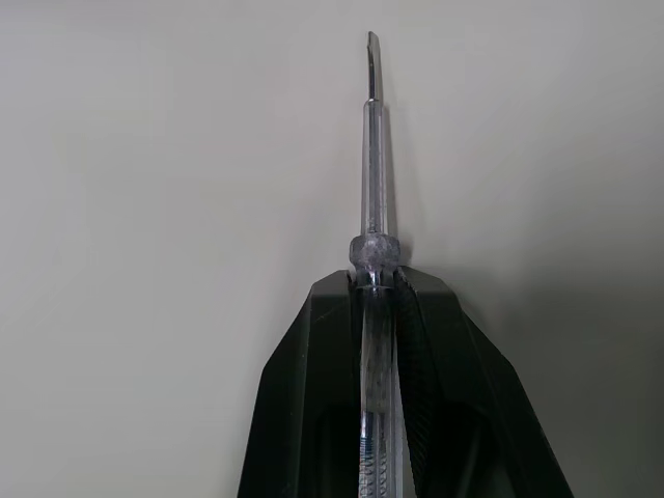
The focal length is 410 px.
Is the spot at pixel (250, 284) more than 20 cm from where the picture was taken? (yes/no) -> no
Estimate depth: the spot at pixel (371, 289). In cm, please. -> 9.6 cm
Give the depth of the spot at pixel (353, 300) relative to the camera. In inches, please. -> 3.2 in
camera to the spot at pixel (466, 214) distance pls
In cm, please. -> 10.4 cm
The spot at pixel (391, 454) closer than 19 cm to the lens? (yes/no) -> yes
